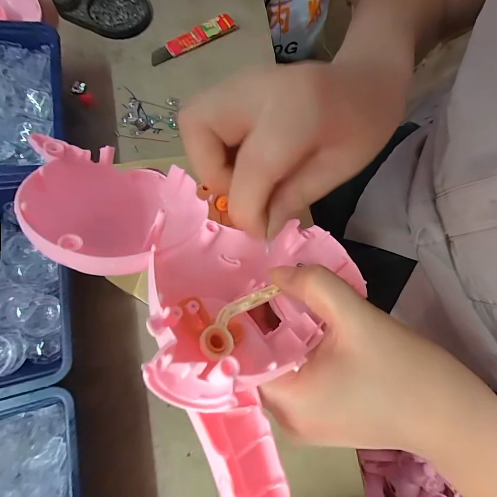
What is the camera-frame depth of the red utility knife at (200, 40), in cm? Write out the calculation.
Opposite edges: (151, 59), (233, 20)
Physical size across the view: about 10.3 cm
Apparent size = sqrt((233 - 151)^2 + (59 - 20)^2) = 91 px
Focal length: about 290 px
Distance from the camera = focal length * physical size / apparent size = 290 * 10.3 / 91 = 32.8 cm
